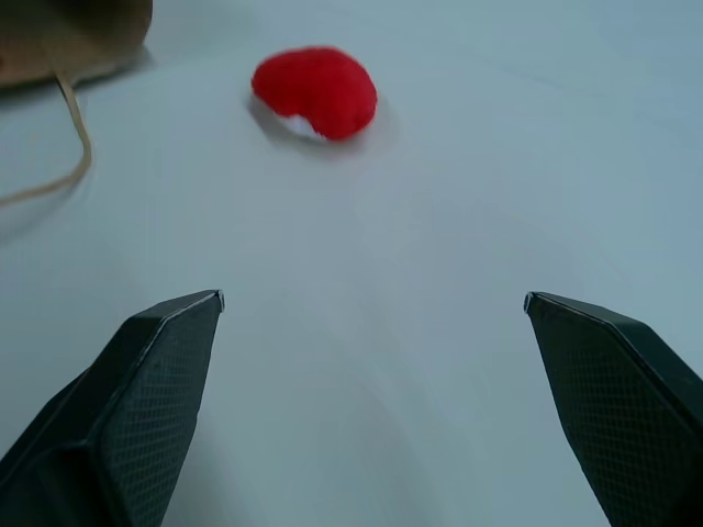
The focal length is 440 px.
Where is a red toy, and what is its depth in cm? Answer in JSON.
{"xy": [315, 90], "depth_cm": 21.3}
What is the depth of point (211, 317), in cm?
9.6
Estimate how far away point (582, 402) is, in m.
0.079
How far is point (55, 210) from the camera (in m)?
0.177
